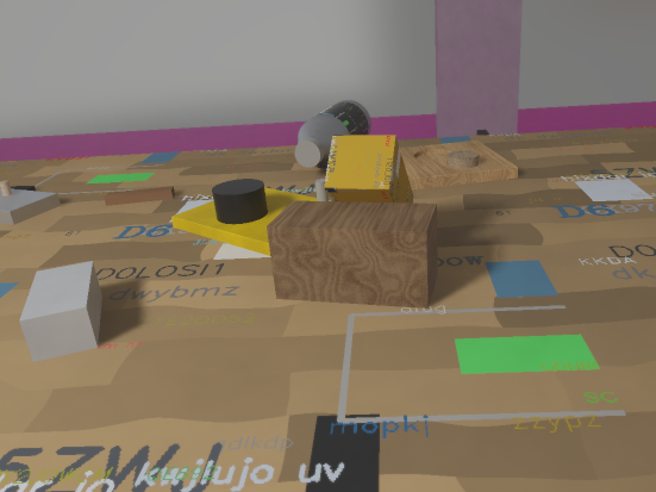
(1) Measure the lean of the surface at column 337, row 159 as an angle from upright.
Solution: 46°
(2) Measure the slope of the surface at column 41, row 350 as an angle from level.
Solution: 90°
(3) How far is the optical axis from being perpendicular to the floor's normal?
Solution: 23°
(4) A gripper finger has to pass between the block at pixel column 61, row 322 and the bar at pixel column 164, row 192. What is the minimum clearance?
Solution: 0.218 m
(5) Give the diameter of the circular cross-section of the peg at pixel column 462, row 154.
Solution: 0.034 m
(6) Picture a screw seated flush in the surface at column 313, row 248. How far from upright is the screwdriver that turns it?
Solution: 90°
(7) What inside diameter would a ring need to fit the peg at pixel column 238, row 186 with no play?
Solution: 0.046 m
